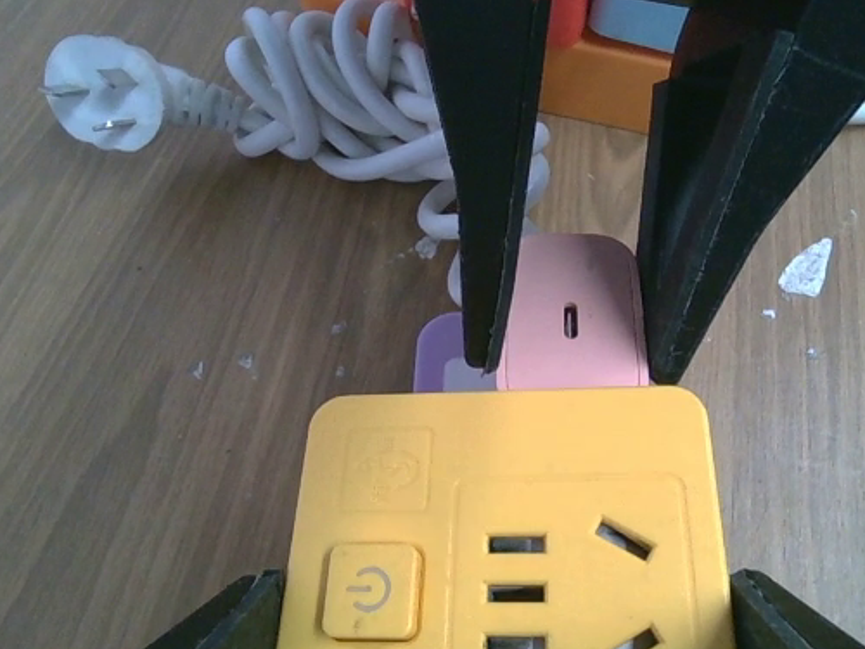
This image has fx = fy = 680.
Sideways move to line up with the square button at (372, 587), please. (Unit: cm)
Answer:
1.7 cm left
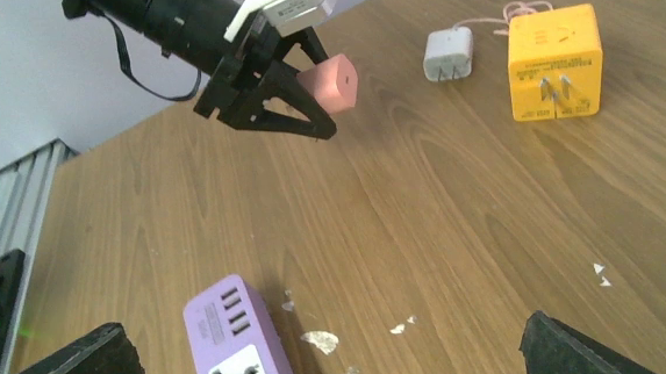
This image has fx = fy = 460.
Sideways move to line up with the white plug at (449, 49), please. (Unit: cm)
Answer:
10.9 cm right
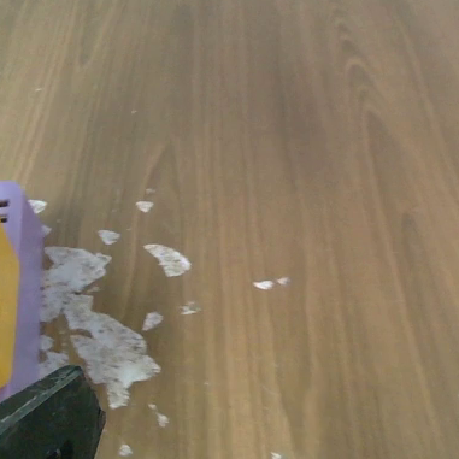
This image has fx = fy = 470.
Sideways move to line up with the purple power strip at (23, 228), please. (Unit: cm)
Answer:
12.7 cm left
